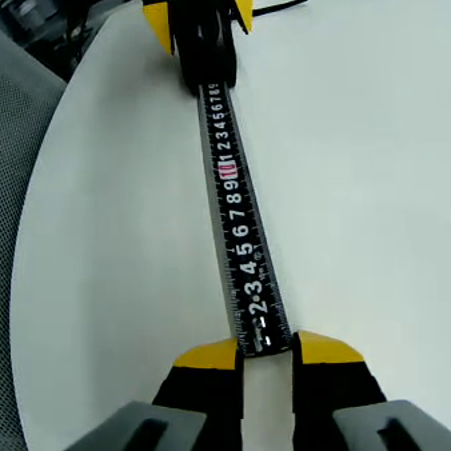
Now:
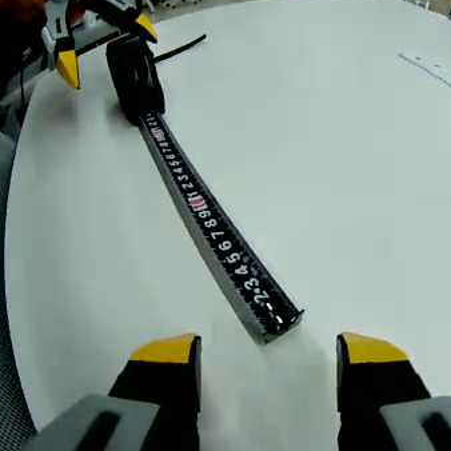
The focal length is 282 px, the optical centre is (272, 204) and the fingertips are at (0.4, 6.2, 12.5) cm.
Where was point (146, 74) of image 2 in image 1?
[216, 32]
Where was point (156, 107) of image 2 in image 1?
[226, 70]
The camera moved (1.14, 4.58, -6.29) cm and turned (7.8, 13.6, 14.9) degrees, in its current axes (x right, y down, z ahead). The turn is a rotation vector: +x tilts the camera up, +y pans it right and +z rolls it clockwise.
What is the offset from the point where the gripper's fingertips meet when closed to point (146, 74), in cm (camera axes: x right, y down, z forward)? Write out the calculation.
Same point in image 1: (216, 32)
Lens distortion: too large to triangulate
Estimated depth ≈ 24.1 cm
Right of the camera ≈ -12.6 cm
Down from the camera ≈ -13.1 cm
From the fingertips = (right, down, depth) − fingertips = (-12.6, -13.1, 24.1) − (0.4, 6.2, 12.5) = (-13.0, -19.3, 11.6) cm
Would the fingertips close on that exact spot? no
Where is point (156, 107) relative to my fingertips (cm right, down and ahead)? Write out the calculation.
Same point in image 1: (226, 70)
Lens distortion: too large to triangulate
Estimated depth ≈ 26.3 cm
Right of the camera ≈ -12.0 cm
Down from the camera ≈ -10.1 cm
From the fingertips = (right, down, depth) − fingertips = (-12.0, -10.1, 26.3) − (0.4, 6.2, 12.5) = (-12.4, -16.3, 13.8) cm
Would the fingertips close on that exact spot? no
